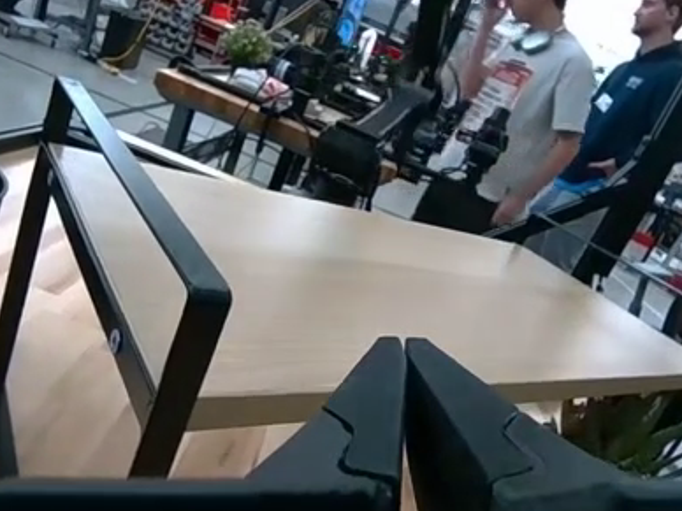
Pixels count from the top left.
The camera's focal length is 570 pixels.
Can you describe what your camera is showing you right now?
My dark gripper fingers are at the bottom of the view, in front of a pale wooden board with a black rectangular frame at its left end. Behind it is a busy workshop with a cluttered table and two people standing at the upper right. The whole view is tilted.
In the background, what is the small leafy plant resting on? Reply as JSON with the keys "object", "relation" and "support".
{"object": "small leafy plant", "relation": "on", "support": "wooden table"}
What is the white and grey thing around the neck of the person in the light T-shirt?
It looks like a pair of headphones.
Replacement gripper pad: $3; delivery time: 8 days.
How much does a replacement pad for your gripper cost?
A replacement gripper pad costs $3.
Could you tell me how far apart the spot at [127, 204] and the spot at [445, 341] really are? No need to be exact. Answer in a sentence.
The Euclidean distance from the spot at [127, 204] to the spot at [445, 341] measures 15 cm.
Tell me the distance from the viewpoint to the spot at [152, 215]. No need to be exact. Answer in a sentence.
The image puts the spot at [152, 215] at a depth of 16 cm.
